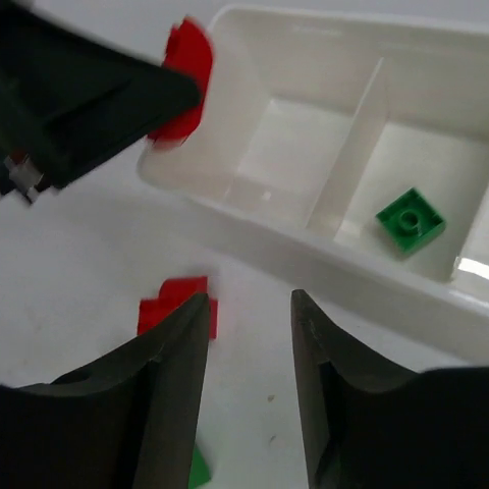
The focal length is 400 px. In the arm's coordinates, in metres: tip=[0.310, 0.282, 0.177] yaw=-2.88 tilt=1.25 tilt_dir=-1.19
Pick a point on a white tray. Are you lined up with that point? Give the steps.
White tray: pixel (335, 114)
Going straight down, the gripper lands at: (337, 344)
Gap right in the picture ≈ 0.015 m
Gap up in the picture ≈ 0.183 m
Picture right, in the arm's axes = (cos(yaw), sin(yaw)) = (cos(-2.88), sin(-2.88)) = (-0.966, -0.259)
Picture up, in the arm's axes = (-sin(yaw), cos(yaw)) = (0.259, -0.966)
Move = gap right * picture right + gap up * picture up = 0.015 * (-0.966, -0.259) + 0.183 * (0.259, -0.966) = (0.033, -0.181) m
Target = tip + move = (0.310, 0.282) + (0.033, -0.181) = (0.343, 0.101) m
Distance to move = sqrt(0.033^2 + (-0.181)^2) = 0.184 m
Lined up (within 0.02 m)? 0.184 >= 0.02, so no
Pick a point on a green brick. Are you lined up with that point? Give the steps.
Green brick: pixel (412, 223)
Going straight down, the gripper lands at: (337, 344)
Gap right in the picture ≈ 0.061 m
Gap up in the picture ≈ 0.072 m
Picture right, in the arm's axes = (cos(yaw), sin(yaw)) = (cos(-2.88), sin(-2.88)) = (-0.966, -0.259)
Picture up, in the arm's axes = (-sin(yaw), cos(yaw)) = (0.259, -0.966)
Move = gap right * picture right + gap up * picture up = 0.061 * (-0.966, -0.259) + 0.072 * (0.259, -0.966) = (-0.040, -0.085) m
Target = tip + move = (0.310, 0.282) + (-0.040, -0.085) = (0.270, 0.197) m
Distance to move = sqrt((-0.040)^2 + (-0.085)^2) = 0.094 m
Lined up (within 0.02 m)? 0.094 >= 0.02, so no
